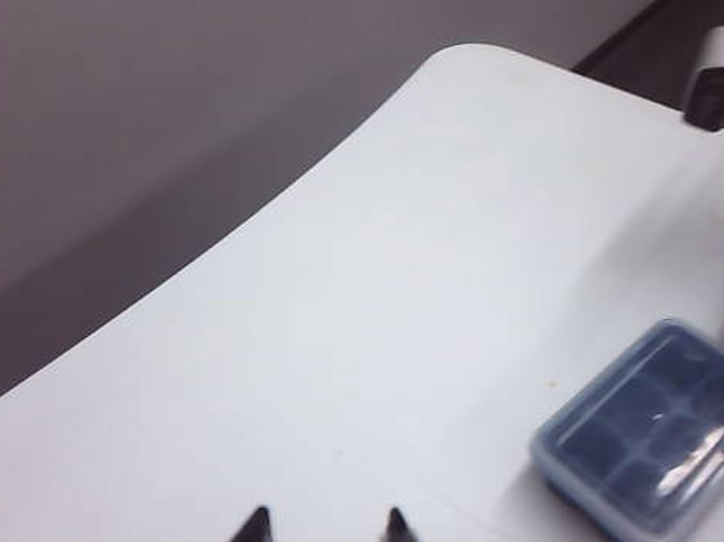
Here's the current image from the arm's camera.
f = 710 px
[request] Estimate the distance from the camera to the point at column 147, row 221.
1: 57 centimeters 2: 186 centimeters 3: 125 centimeters 4: 84 centimeters
[reply] 4
[request] Estimate the distance from the camera to the point at column 297, row 339.
1: 87 centimeters 2: 58 centimeters 3: 39 centimeters
[reply] 3
[request] Estimate the distance from the camera to the point at column 582, row 528.
1: 31 centimeters 2: 133 centimeters 3: 65 centimeters 4: 15 centimeters
[reply] 1
[request] Estimate the distance from the camera to the point at column 99, row 520.
1: 32 centimeters 2: 21 centimeters 3: 14 centimeters 4: 10 centimeters
[reply] 1
[request] Estimate the distance from the camera to the point at column 291, row 63.
1: 88 centimeters 2: 48 centimeters
[reply] 1
[request] Estimate the distance from the camera to the point at column 466, row 370.
1: 37 centimeters 2: 56 centimeters
[reply] 1
